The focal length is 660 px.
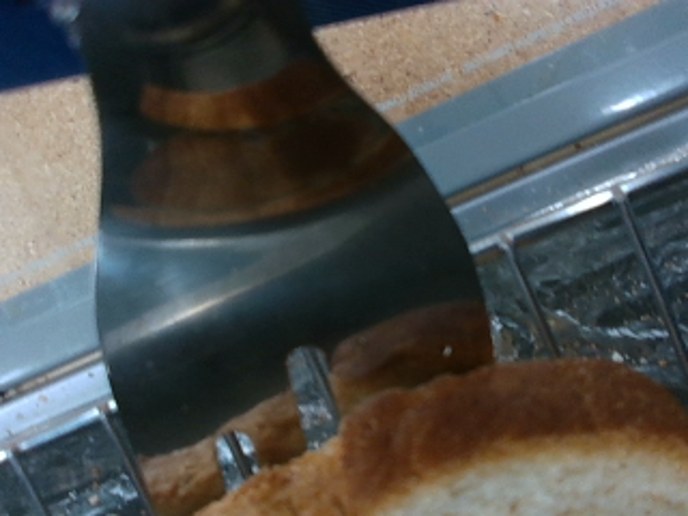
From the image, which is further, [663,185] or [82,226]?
[82,226]

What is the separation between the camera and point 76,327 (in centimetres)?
17.7

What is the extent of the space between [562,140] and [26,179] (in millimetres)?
191

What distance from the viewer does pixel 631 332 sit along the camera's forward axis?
0.532 ft

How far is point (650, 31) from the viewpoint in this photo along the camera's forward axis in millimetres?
158

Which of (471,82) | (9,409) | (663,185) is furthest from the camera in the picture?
(471,82)

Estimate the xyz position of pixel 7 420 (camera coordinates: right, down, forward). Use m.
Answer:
(-0.087, 0.042, 0.167)

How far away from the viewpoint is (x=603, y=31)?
0.160m

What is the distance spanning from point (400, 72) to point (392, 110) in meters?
0.013

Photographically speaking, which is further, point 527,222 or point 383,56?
point 383,56

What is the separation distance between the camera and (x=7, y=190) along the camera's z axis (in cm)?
24.6

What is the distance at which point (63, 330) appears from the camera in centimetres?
17.8

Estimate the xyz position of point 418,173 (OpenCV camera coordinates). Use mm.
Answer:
(12, -15, 118)

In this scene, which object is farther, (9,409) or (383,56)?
(383,56)

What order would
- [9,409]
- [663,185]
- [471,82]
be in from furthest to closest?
[471,82] → [9,409] → [663,185]

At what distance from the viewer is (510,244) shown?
0.502 feet

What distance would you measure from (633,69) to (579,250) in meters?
0.045

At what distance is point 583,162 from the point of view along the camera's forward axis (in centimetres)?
14.9

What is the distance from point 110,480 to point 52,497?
0.016 meters

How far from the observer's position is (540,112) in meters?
0.160

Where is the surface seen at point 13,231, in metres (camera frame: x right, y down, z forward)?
(-0.127, -0.009, 0.248)

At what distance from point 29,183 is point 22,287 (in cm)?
3.9

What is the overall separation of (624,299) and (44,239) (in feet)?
0.662
